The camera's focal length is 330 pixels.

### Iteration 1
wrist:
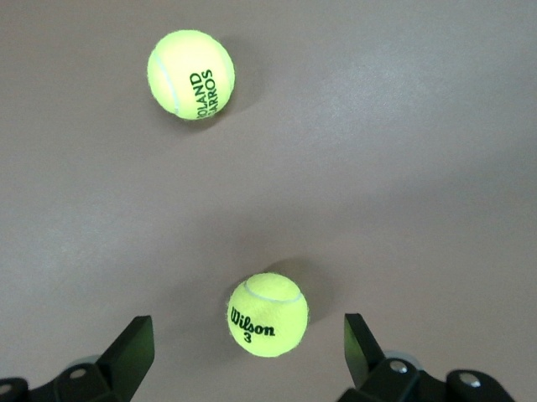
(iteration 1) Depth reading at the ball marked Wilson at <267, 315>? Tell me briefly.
Depth: 0.247m.

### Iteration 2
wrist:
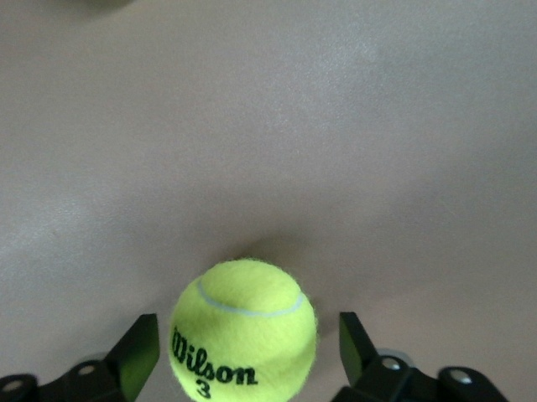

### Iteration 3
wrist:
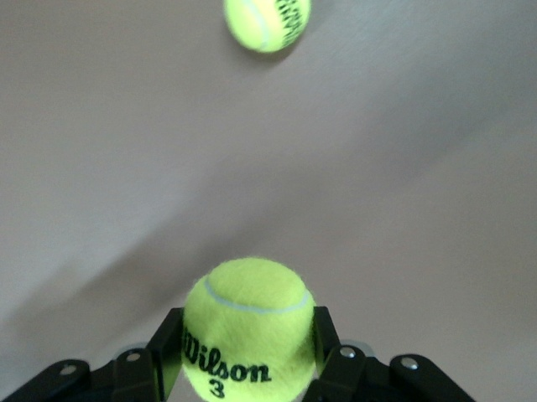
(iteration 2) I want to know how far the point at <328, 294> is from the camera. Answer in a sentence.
It's roughly 0.184m from the lens.
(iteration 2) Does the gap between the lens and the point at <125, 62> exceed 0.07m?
yes

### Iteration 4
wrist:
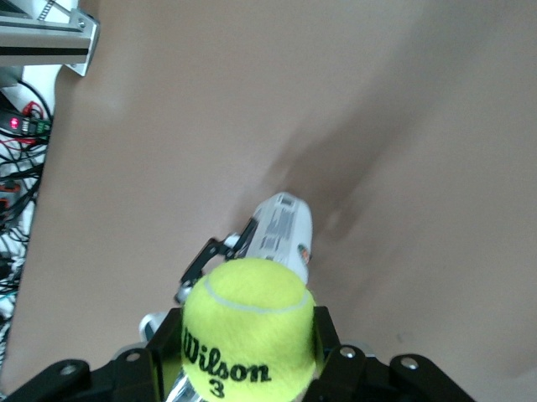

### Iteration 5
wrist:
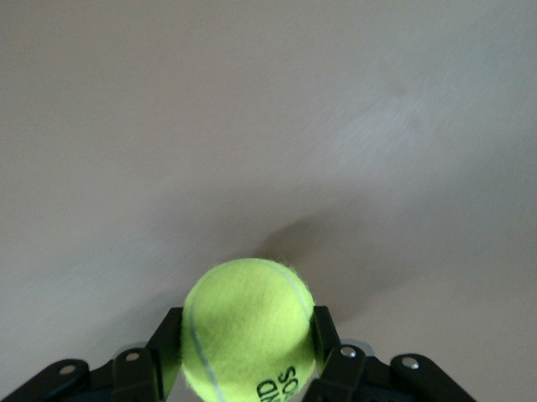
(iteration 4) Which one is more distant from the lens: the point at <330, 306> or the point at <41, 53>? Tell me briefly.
Looks like the point at <330, 306>.
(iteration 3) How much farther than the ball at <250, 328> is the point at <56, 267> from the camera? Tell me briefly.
0.258m more distance.
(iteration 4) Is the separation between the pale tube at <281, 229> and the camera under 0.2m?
no
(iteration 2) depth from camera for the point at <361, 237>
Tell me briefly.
Around 0.180m.
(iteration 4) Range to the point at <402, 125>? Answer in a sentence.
The depth is 0.404m.
